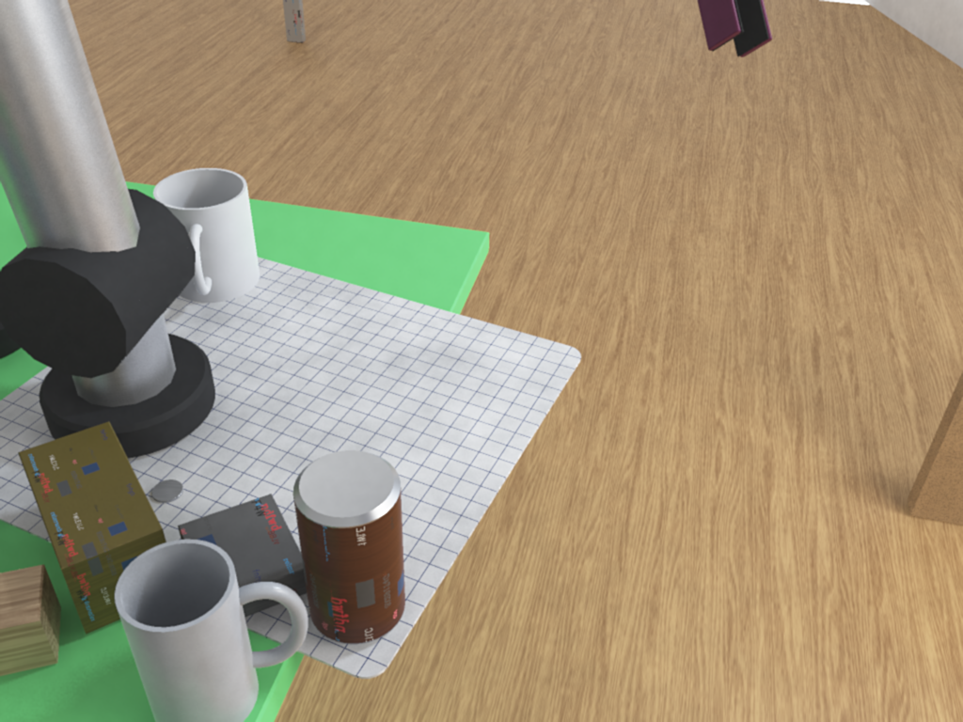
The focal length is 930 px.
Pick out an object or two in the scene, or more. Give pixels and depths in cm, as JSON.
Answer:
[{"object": "mug", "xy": [207, 647], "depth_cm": 51.9}]

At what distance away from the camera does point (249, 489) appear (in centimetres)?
73.4

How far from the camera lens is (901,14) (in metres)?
4.27

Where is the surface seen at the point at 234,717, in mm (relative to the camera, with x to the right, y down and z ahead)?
(-151, 218, 569)

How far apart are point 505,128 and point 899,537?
2004 mm

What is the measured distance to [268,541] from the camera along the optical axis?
2.156ft

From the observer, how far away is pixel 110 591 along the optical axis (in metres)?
0.61

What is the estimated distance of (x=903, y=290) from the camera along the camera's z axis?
2476mm

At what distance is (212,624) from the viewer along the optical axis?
513 millimetres

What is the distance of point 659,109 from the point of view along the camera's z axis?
342.1cm

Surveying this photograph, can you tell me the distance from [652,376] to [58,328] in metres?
1.63

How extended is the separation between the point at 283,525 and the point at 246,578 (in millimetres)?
52

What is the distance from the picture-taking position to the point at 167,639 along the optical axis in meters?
0.50

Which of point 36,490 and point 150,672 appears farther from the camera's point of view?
point 36,490

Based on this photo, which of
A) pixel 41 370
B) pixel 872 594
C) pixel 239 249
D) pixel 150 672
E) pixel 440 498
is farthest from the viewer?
pixel 872 594

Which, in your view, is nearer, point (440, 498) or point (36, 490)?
point (36, 490)

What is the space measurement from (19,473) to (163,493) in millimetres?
122

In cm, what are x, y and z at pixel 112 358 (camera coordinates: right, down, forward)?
(-27.7, -0.2, 69.6)
